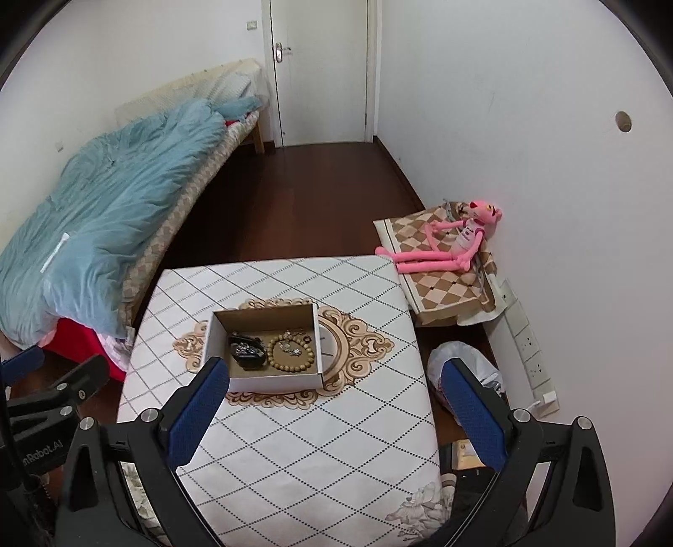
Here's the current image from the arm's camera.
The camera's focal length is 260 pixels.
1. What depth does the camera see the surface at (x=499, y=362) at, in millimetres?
738 millimetres
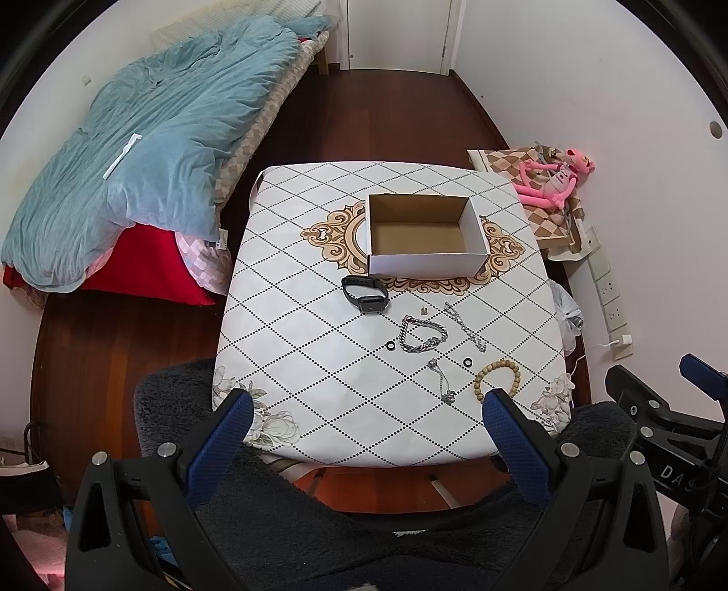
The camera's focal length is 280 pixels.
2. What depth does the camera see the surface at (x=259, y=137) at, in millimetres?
675 millimetres
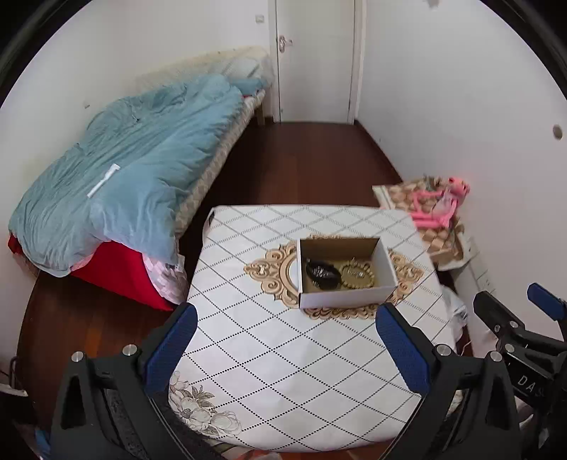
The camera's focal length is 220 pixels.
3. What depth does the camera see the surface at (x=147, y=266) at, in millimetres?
513 millimetres
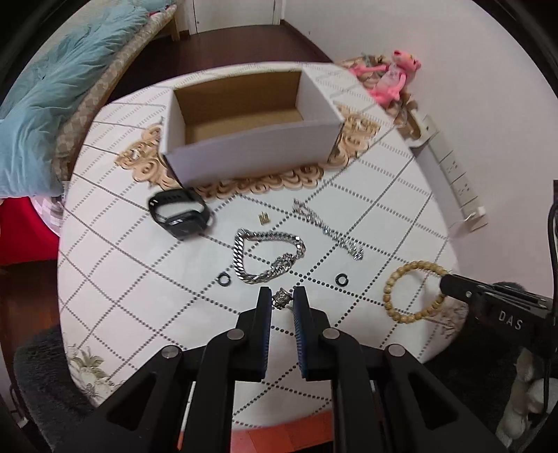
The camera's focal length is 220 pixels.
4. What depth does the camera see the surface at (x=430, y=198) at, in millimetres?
259 millimetres
